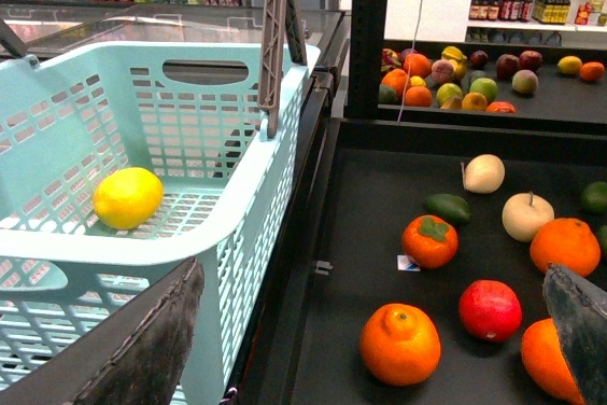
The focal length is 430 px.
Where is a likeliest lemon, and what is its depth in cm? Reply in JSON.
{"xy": [128, 196], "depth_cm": 46.7}
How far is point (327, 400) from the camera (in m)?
0.486
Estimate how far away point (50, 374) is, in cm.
6.4
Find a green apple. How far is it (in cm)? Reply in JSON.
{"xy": [484, 85], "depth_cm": 129.1}
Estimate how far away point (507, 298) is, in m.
0.553
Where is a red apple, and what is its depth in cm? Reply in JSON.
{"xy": [531, 58], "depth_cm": 156.1}
